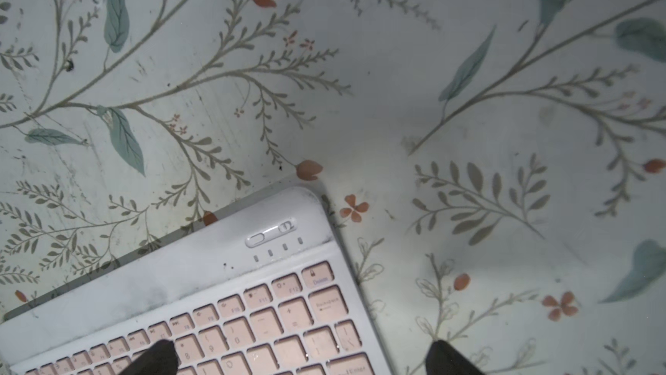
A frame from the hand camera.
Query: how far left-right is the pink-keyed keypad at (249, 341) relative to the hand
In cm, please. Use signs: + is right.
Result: -3.0
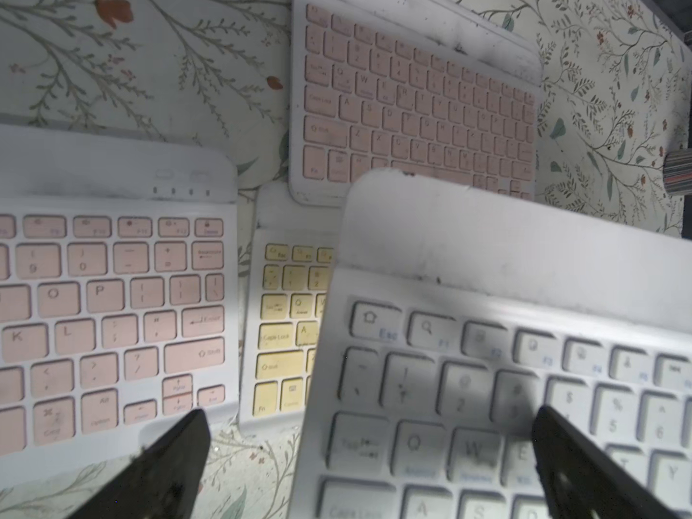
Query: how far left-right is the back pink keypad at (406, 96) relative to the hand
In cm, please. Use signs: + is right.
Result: +2.9
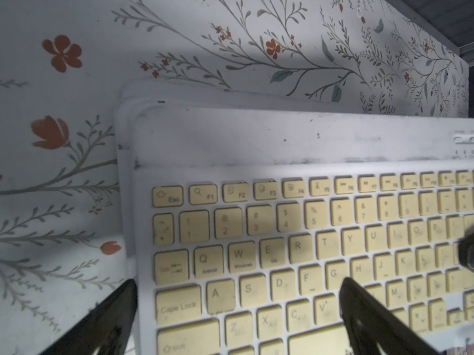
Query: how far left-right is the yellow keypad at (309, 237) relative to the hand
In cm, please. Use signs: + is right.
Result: +4.0
